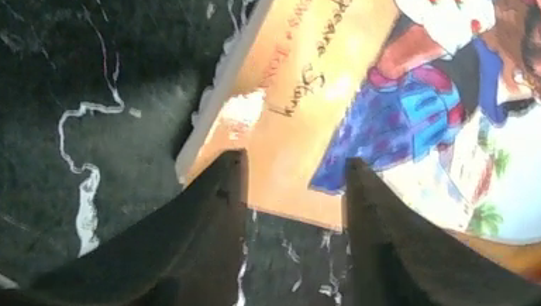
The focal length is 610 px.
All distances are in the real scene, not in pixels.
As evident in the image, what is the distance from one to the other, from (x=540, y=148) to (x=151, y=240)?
0.169 m

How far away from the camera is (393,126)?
0.191 meters

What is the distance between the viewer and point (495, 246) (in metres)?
0.230

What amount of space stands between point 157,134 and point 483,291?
0.417 feet

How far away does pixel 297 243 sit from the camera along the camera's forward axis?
21.6 cm

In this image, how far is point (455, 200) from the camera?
214 mm

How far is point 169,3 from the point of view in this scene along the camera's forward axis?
0.532 ft

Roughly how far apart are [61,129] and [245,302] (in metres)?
0.093

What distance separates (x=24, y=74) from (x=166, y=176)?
5.1 cm

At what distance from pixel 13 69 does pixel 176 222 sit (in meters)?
0.086

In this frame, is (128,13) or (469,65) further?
(469,65)

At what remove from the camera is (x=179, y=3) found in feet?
0.535

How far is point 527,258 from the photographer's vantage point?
0.786 feet

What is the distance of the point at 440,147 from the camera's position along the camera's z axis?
200 mm

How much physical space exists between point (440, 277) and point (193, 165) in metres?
0.116

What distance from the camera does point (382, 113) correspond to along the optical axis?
0.617 feet

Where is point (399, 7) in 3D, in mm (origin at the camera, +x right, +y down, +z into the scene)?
(38, -42, 174)

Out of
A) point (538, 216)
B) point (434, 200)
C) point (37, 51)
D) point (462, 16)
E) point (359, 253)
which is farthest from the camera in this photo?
point (538, 216)

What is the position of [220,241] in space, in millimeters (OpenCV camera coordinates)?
(-8, 14, 100)

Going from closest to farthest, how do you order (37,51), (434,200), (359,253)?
(359,253)
(37,51)
(434,200)

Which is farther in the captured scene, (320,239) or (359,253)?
(320,239)

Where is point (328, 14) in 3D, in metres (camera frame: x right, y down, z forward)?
(0.017, -0.039, 0.169)

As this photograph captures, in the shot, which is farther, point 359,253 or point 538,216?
point 538,216
